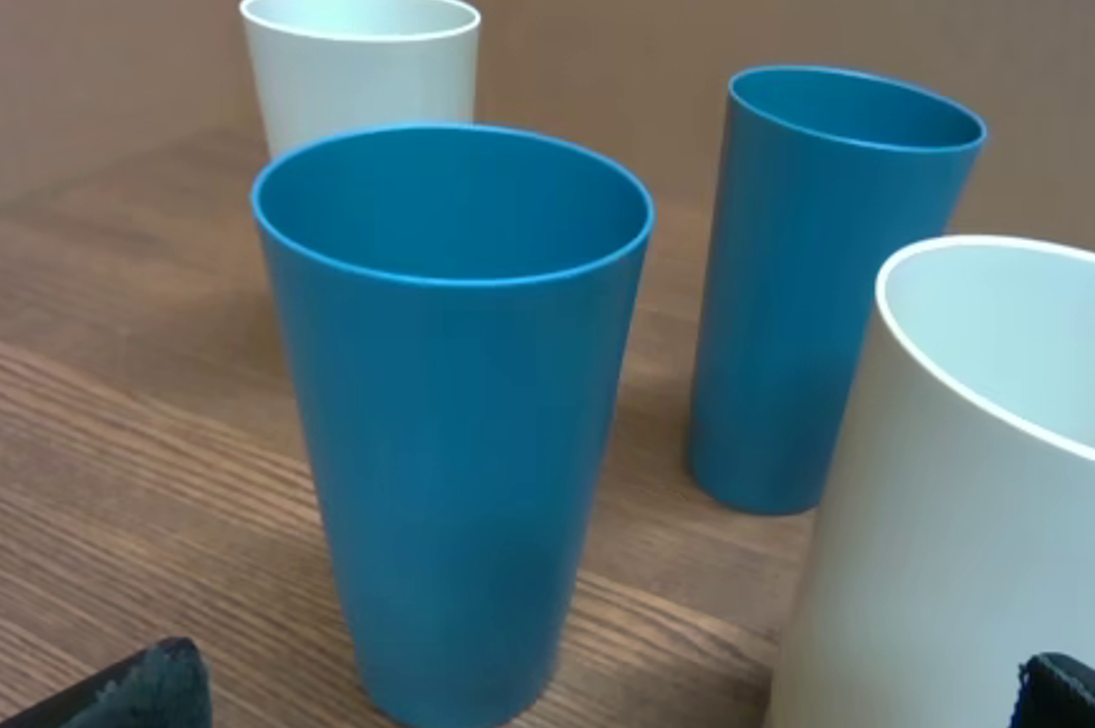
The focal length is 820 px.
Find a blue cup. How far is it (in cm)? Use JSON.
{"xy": [451, 415], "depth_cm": 17.3}
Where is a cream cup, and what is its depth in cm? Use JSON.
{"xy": [1050, 516], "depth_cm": 14.2}
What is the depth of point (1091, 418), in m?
0.21
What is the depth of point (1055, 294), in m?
0.20
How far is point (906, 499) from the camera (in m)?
0.16
